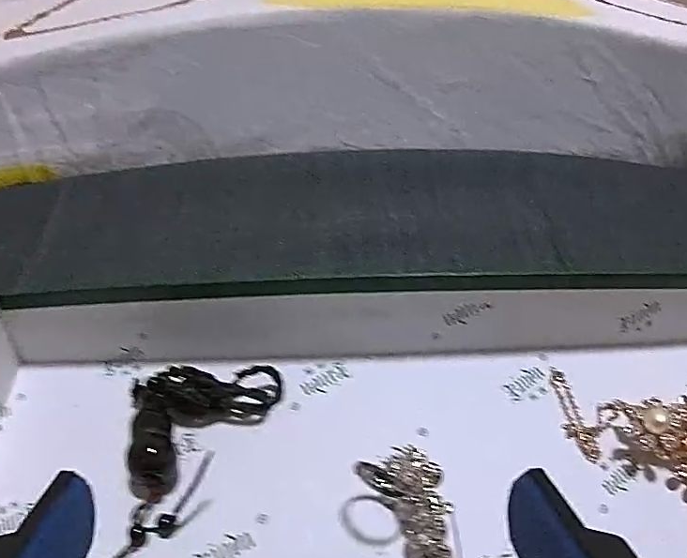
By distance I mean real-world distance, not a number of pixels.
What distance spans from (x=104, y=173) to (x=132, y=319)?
0.703 ft

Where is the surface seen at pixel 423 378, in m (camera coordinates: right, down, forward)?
(0.029, 0.035, 0.203)

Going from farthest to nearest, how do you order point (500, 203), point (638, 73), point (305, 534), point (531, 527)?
point (638, 73), point (500, 203), point (305, 534), point (531, 527)

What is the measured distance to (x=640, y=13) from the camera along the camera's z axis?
0.435 metres

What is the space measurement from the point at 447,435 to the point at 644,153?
1.049 ft

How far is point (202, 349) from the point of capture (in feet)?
0.675

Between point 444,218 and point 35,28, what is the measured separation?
0.434 metres

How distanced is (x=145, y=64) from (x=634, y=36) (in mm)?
349

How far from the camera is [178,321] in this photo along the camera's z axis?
0.653 ft

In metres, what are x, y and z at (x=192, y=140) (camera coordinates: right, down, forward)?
(-0.103, -0.098, 0.384)

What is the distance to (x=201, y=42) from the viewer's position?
365mm

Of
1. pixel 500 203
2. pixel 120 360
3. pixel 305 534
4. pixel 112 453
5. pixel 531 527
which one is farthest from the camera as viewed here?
pixel 500 203

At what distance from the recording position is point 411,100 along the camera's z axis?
1.238ft

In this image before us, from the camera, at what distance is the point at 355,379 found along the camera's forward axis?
7.97 inches

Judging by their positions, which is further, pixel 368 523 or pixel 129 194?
pixel 129 194

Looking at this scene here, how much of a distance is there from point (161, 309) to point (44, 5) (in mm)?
607

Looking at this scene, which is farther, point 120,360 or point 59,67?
point 59,67

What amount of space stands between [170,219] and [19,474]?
7.28 inches

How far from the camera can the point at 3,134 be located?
1.245 ft

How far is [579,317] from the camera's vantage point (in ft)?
0.670

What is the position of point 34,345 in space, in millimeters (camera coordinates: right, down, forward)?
(-120, 24, 201)

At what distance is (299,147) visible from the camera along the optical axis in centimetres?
38.7

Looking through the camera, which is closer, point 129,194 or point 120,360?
point 120,360
